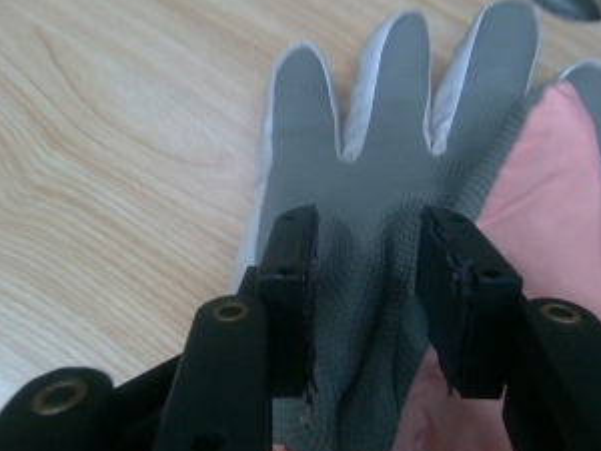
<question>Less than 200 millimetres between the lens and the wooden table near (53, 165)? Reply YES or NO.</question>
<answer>YES</answer>
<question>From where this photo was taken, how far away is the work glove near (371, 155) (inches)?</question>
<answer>5 inches</answer>
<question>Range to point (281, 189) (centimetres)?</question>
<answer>12 centimetres</answer>
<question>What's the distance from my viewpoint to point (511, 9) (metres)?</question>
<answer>0.14 metres</answer>
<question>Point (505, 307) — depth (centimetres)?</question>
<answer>7 centimetres</answer>
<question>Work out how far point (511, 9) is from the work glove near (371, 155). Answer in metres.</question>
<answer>0.07 metres</answer>
